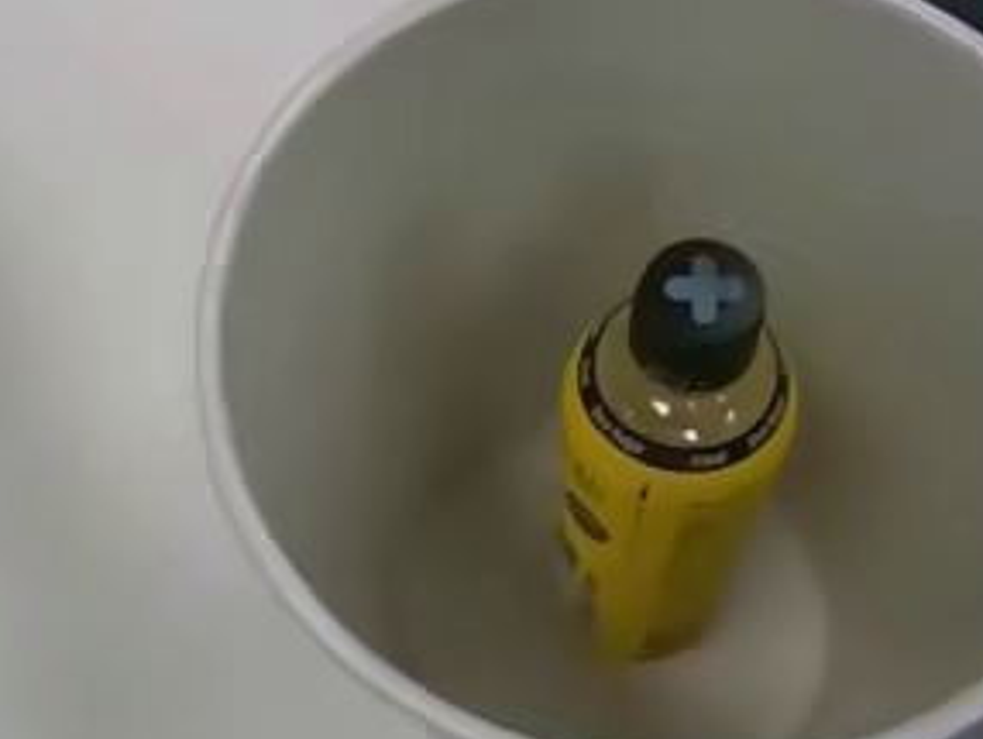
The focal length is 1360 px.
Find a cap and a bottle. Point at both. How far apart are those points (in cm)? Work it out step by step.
Cap: pixel (689, 314), depth ≈ 31.0 cm
Bottle: pixel (671, 421), depth ≈ 33.4 cm
Gap in the image plane ≈ 2.3 cm
Depth gap = 33.4 - 31.0 = 2.4 cm
Distance = √(gap in the image plane² + depth gap²) = √(2.3² + 2.4²) = 3.3 cm
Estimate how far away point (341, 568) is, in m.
0.384
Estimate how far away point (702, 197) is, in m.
0.403
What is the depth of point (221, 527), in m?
0.522
